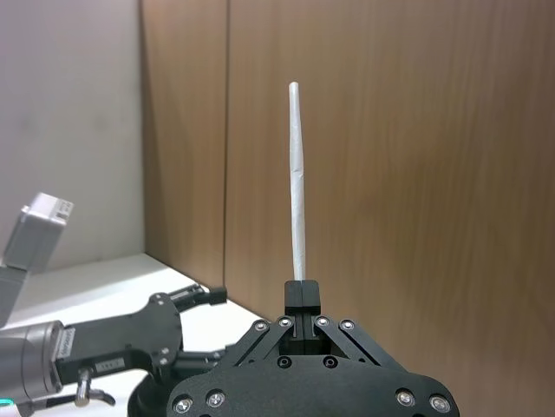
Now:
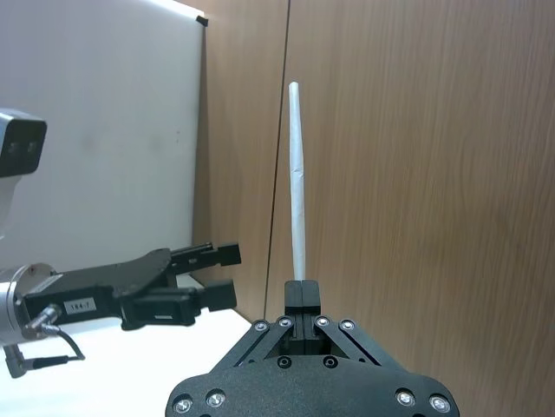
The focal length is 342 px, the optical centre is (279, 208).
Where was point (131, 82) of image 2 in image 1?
[66, 57]
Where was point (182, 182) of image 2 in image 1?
[130, 159]
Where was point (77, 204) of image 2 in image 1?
[19, 188]
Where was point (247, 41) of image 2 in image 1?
[188, 15]
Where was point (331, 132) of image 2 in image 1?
[276, 104]
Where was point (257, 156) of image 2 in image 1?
[207, 130]
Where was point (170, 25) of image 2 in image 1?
out of view
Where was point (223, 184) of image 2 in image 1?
[173, 159]
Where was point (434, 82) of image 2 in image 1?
[362, 58]
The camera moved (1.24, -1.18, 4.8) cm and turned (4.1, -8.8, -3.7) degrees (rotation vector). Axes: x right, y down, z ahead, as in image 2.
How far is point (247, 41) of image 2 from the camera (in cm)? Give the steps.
Same point in image 1: (188, 15)
Lens distortion: small
With the camera's turn undone = (188, 15) rotated by (-4.1, 8.8, 3.7) degrees = (256, 47)
Disparity in x = 256 − 247 = 9 px, too small to triangulate
Depth ≈ 68.2 cm
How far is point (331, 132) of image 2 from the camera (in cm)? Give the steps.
Same point in image 1: (276, 104)
Lens distortion: small
With the camera's turn undone = (276, 104) rotated by (-4.1, 8.8, 3.7) degrees = (334, 131)
Disparity in x = 334 − 331 = 3 px, too small to triangulate
Depth ≈ 51.0 cm
